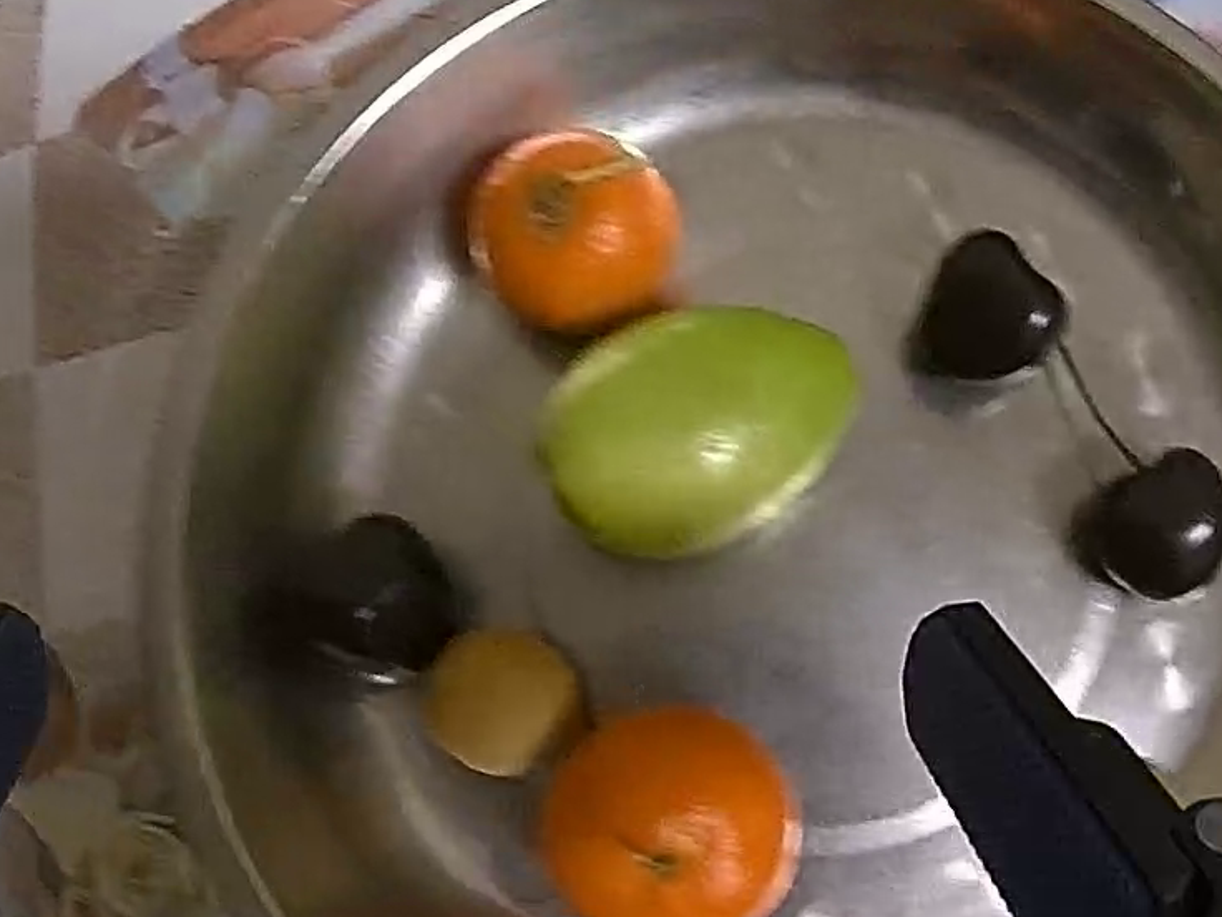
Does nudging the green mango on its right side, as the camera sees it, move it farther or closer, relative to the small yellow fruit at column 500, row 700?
closer
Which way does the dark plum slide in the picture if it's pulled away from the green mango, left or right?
left
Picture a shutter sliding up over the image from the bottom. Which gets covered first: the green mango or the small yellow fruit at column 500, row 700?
the small yellow fruit
